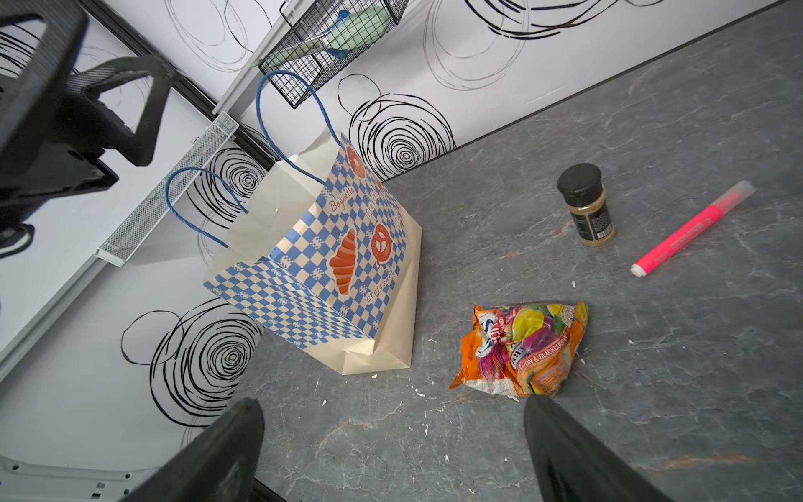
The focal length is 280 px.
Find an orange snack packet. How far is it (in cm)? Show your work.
Location: (526, 352)
Edges: (461, 349), (576, 349)
Span in the image = 576 - 461 = 115 px
Actual span: about 12.7 cm
Depth = focal length * actual span / span in the image = 280 * 12.7 / 115 = 30.9 cm
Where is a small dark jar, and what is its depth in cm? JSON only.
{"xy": [589, 204], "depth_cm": 30.8}
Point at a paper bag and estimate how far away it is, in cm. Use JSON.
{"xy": [313, 260], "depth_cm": 30.7}
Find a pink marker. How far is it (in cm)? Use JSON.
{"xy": [690, 230], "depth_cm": 29.5}
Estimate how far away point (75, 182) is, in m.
0.186
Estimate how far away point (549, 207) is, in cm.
43.4
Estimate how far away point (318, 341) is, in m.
0.432
